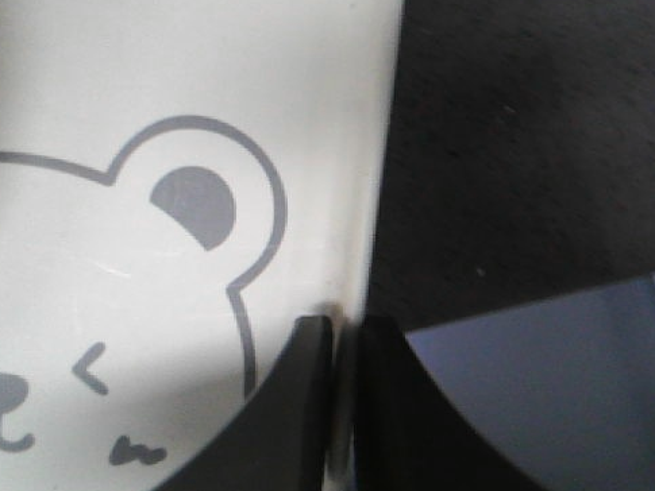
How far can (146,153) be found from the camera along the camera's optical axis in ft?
0.449

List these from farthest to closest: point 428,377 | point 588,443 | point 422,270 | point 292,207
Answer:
point 588,443, point 422,270, point 292,207, point 428,377

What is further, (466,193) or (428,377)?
(466,193)

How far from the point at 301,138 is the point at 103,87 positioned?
0.138ft

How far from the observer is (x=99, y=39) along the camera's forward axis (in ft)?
0.450

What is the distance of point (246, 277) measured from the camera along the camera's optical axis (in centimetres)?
13.7

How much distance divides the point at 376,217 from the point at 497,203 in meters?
0.049

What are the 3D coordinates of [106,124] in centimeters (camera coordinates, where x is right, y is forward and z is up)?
(-4.5, 13.7, 2.5)

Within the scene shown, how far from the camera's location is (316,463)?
0.075 meters

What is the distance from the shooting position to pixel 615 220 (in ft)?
0.849

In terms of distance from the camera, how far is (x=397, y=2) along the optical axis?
13.1 cm

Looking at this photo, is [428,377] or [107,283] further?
[107,283]

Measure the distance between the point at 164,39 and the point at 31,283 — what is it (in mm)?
56

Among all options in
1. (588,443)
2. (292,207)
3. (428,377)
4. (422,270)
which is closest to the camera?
(428,377)

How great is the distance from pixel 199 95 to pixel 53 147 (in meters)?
0.031

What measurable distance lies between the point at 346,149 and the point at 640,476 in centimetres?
130.7

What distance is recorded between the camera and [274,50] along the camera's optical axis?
136 mm

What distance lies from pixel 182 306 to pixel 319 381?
5.2 cm

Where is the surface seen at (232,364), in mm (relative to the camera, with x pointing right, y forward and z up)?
(-19, 139, -24)

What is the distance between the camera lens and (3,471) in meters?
0.140

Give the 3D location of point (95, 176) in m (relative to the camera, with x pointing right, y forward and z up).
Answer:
(-0.047, 0.137, 0.014)

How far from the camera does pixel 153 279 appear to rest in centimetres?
13.8

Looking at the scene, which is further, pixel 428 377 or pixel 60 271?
pixel 60 271
